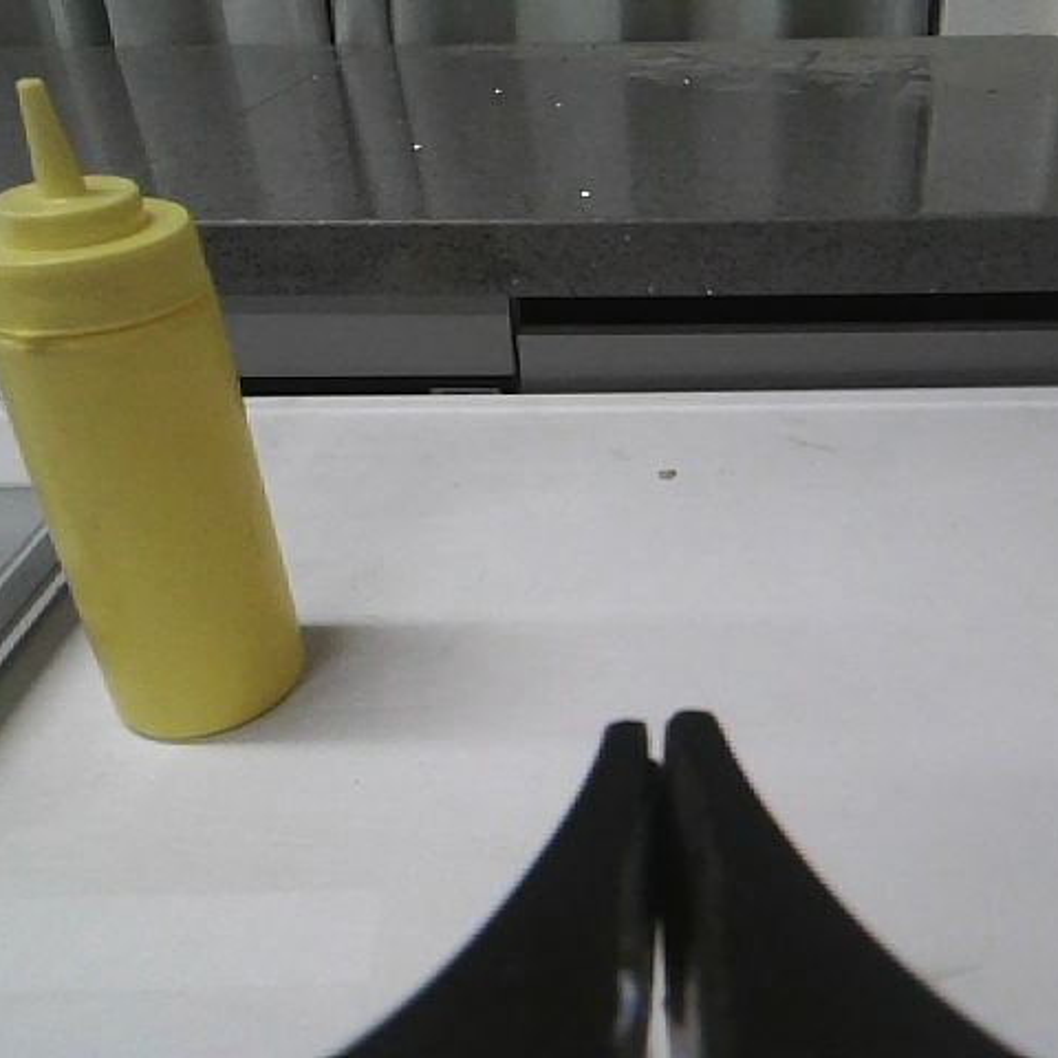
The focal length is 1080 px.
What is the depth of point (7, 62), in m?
0.995
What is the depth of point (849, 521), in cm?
47.0
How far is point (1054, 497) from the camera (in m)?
0.483
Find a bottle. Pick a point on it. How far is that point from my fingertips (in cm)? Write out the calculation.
Where the fingertips would meet: at (686, 800), depth ≈ 11.7 cm
Bottle: at (133, 444), depth ≈ 31.0 cm
Forward = object depth - fingertip depth = 31.0 - 11.7 = 19.3 cm
Right of the fingertips ≈ -15.2 cm
Down from the fingertips ≈ -4.9 cm
Straight-line distance = √(forward² + right² + down²) = √(19.3² + (-15.2)² + (-4.9)²) = 25.1 cm
